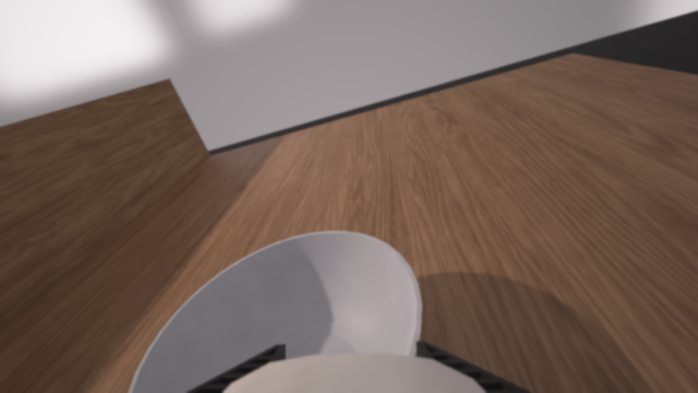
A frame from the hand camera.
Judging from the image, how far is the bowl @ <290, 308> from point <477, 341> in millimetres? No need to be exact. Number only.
162
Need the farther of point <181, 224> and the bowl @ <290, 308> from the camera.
point <181, 224>
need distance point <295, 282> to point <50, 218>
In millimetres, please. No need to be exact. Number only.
553
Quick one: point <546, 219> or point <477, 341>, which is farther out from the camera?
point <546, 219>
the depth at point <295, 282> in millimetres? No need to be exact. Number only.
307
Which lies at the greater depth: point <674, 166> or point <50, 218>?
point <50, 218>
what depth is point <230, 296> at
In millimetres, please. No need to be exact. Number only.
289
